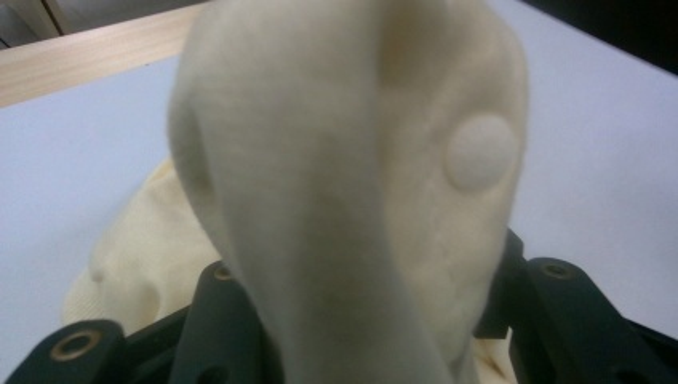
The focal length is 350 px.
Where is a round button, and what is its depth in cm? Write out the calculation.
Location: (482, 151)
Opposite edges: (452, 181), (507, 125)
Size in pixels = sqrt((507 - 452)**2 + (181 - 125)**2) = 78 px
Physical size ~ 1.3 cm
Depth = focal length * physical size / size in pixels = 350 * 1.3 / 78 = 5.8 cm
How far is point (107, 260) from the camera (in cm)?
15.3
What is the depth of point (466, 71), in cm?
5.5
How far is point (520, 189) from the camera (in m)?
0.228
